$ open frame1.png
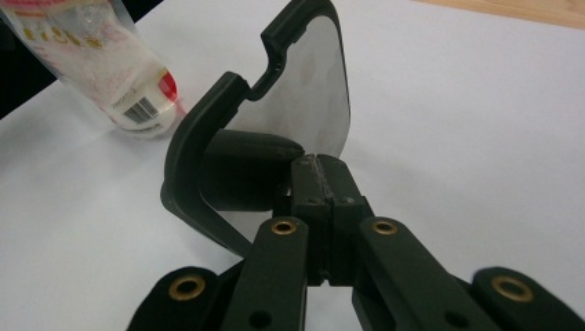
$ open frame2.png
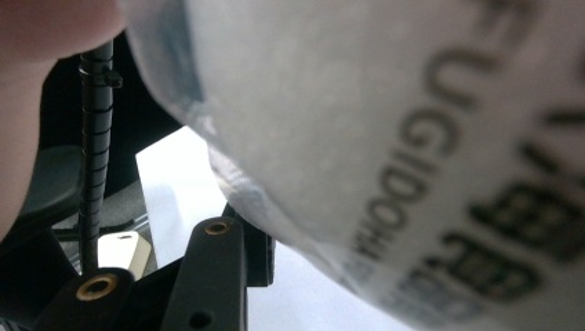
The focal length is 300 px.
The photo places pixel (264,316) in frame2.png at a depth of 20.9 centimetres.
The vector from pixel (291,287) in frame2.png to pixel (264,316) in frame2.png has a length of 2.7 centimetres.
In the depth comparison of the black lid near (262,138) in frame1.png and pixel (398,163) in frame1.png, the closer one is the black lid near (262,138) in frame1.png.
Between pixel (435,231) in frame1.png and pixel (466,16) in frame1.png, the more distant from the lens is pixel (466,16) in frame1.png.
